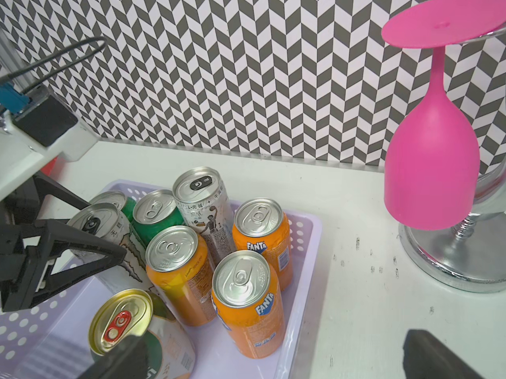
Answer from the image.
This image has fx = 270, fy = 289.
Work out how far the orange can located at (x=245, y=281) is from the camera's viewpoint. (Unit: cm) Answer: 23.9 cm.
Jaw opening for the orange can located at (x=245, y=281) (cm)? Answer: 6.1 cm.
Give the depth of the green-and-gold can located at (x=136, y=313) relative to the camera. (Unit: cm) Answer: 23.4 cm.
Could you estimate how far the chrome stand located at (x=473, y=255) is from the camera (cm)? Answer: 33.7 cm.
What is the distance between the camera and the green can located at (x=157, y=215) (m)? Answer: 0.309 m.
